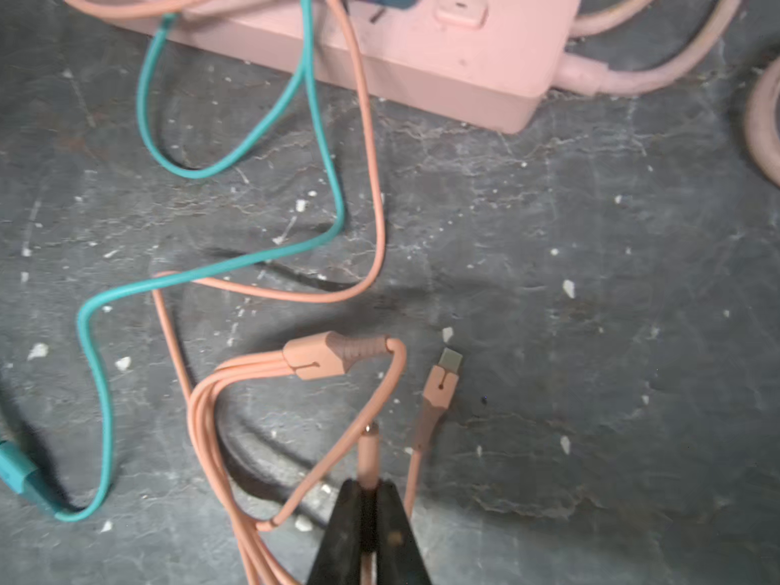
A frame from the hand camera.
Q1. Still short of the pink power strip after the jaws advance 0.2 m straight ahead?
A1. nope

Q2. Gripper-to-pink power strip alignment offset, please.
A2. 0.030 m right and 0.106 m up to line up with the pink power strip.

